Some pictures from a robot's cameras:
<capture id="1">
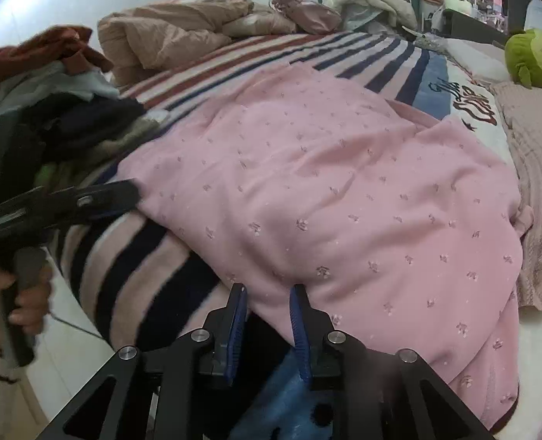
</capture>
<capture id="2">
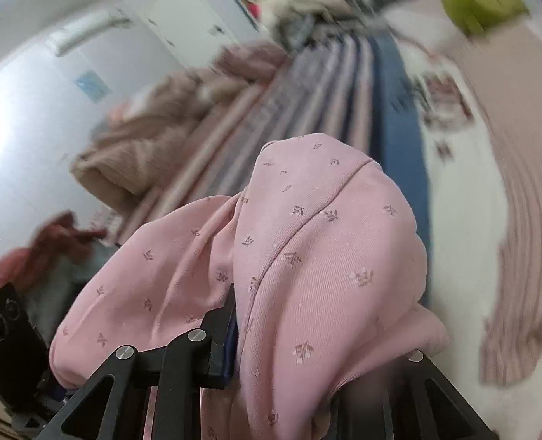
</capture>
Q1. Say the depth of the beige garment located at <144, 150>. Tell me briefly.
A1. Looks like 27.0 inches.

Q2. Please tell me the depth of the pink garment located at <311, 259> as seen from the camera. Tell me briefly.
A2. 3.3 inches.

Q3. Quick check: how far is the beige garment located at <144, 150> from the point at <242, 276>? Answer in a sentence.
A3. It comes to 30.0 inches.

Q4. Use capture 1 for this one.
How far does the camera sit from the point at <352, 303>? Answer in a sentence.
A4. The point at <352, 303> sits about 4.2 inches away.

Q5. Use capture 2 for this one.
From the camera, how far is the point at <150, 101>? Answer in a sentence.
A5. I'd say 36.0 inches.

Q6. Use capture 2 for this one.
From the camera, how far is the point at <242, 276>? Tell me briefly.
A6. Around 3.6 inches.

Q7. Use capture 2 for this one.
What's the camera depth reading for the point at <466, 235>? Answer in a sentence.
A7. I'd say 7.4 inches.

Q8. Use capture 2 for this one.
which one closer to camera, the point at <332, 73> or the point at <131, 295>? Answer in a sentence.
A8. The point at <131, 295> is closer to the camera.

